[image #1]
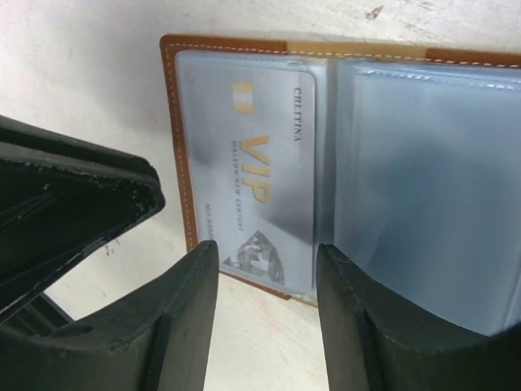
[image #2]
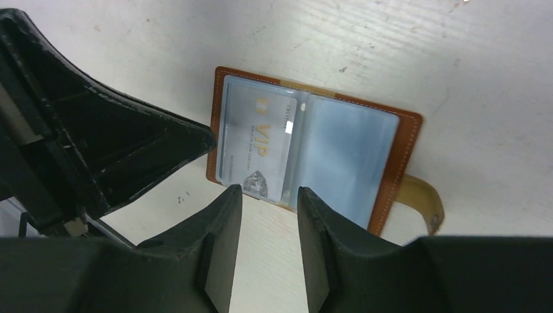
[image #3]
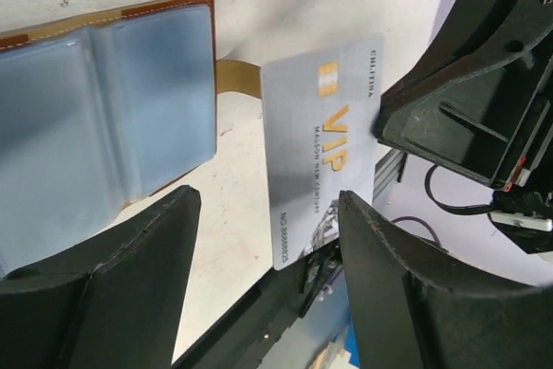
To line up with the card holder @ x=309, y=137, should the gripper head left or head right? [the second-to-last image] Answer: right
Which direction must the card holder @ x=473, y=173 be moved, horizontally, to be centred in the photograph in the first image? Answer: left
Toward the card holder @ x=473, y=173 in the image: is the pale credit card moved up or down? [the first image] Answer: down
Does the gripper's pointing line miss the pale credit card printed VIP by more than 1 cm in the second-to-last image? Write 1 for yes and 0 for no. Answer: 1
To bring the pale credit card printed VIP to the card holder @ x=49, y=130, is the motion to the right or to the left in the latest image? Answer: left
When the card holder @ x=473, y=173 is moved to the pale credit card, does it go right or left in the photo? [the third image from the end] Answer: left
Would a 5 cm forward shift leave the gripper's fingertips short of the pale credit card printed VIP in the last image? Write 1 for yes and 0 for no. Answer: 0
